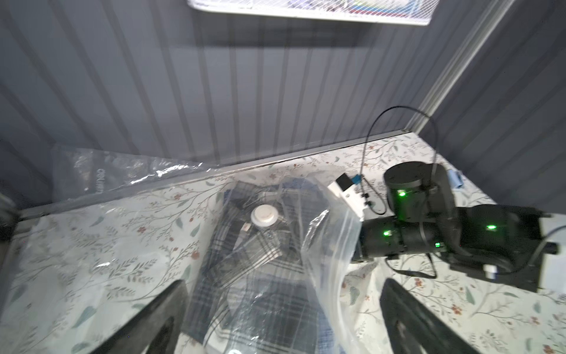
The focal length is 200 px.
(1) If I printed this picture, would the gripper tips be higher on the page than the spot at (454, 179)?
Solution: No.
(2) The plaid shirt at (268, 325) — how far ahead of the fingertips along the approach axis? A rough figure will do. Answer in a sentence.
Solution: It's 111 mm.
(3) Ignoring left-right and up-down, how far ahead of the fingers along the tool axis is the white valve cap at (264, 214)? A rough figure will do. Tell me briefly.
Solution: Around 252 mm forward.
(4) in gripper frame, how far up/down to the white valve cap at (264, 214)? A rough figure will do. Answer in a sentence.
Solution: Move 150 mm down.
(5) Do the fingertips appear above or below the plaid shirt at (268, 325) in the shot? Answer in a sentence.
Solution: In the shot, the fingertips are above the plaid shirt at (268, 325).
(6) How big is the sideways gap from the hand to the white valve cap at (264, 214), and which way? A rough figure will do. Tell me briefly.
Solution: Looks like 36 mm to the left.
